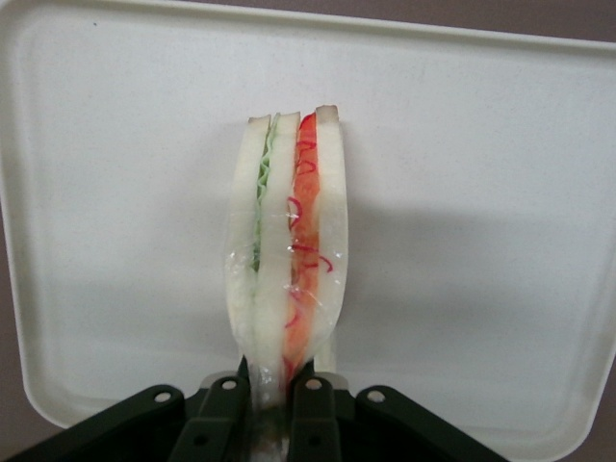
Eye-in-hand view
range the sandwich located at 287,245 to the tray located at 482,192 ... 14.3 cm
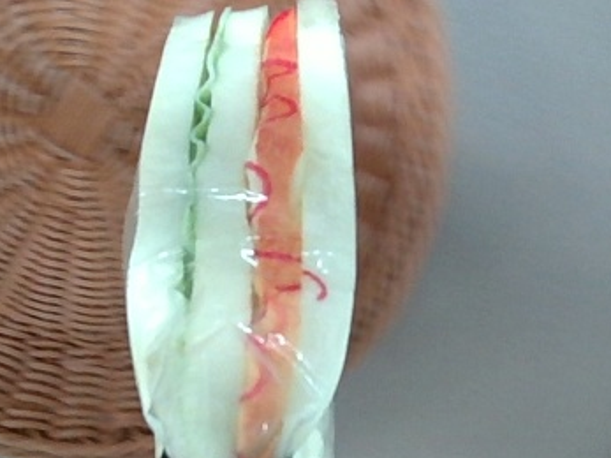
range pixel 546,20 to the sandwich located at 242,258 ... 21.3 cm
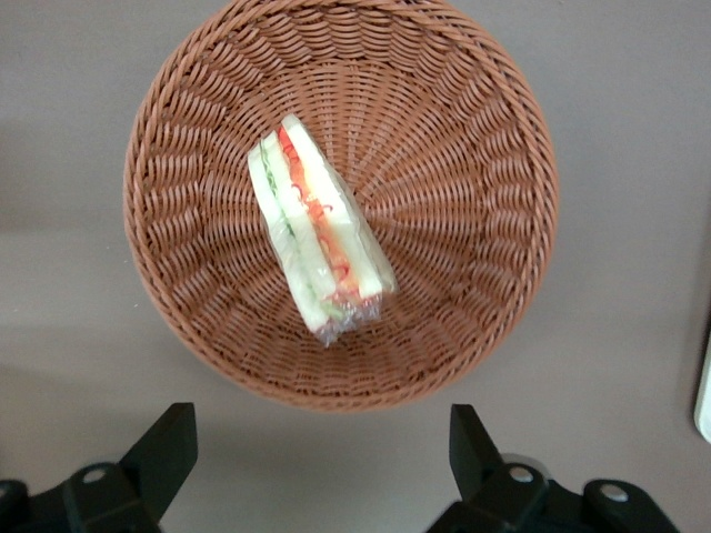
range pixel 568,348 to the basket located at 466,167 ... 18.6 cm
